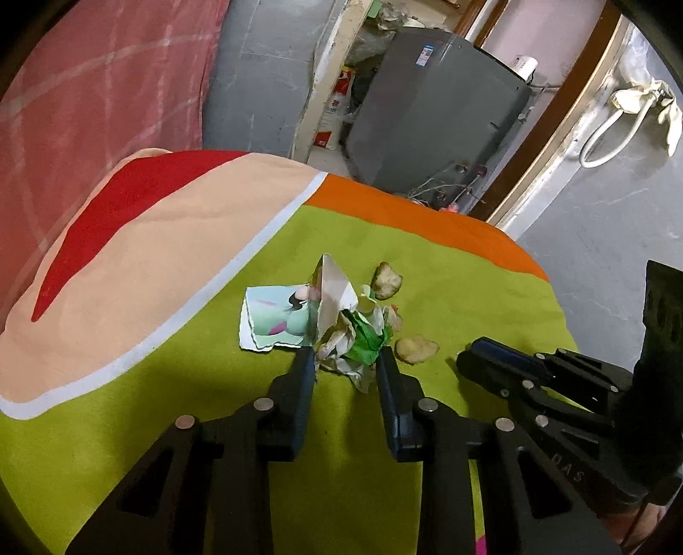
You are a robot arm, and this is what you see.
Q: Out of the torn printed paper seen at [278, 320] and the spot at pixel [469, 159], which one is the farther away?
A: the spot at pixel [469, 159]
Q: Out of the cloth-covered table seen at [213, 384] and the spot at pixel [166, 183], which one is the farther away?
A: the spot at pixel [166, 183]
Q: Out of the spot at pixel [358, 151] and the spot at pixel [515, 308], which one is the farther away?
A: the spot at pixel [358, 151]
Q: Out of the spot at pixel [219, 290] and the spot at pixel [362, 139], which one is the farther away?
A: the spot at pixel [362, 139]
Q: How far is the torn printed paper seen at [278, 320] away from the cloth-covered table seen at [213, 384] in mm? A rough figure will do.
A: approx. 42 mm
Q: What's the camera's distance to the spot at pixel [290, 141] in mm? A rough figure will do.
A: approx. 514 mm
